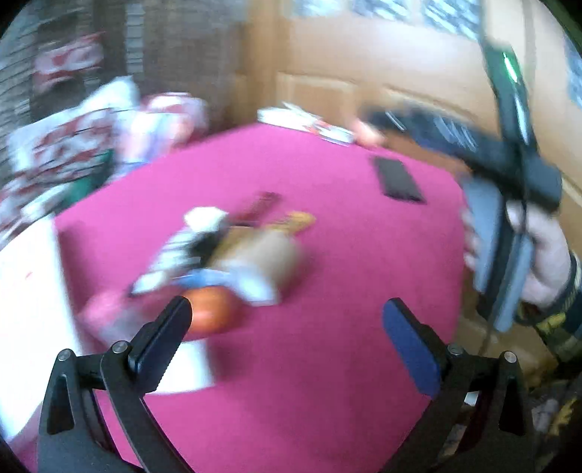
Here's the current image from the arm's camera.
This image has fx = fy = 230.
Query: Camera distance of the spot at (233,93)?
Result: 68.3 centimetres.
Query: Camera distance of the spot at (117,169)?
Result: 48.1 centimetres.
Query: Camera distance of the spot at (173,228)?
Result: 27.2 centimetres.
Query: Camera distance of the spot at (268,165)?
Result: 41.6 centimetres.
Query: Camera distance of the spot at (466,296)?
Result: 21.3 centimetres.
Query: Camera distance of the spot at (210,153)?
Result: 44.9 centimetres.
